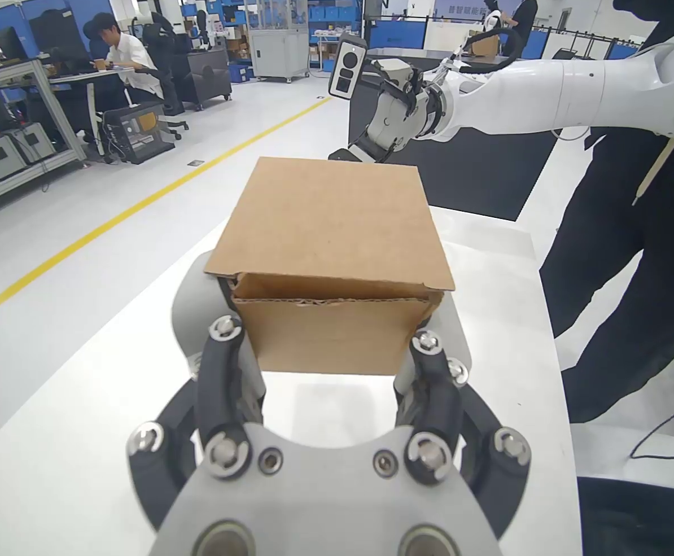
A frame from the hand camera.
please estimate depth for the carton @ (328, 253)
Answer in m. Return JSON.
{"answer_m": 0.10}
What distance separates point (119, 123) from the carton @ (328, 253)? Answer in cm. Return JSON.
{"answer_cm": 304}
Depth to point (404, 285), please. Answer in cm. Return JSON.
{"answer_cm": 9}
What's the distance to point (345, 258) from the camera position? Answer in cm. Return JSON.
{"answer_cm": 10}
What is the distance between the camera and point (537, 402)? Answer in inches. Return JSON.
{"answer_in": 12}
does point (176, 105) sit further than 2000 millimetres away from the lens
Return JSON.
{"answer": true}
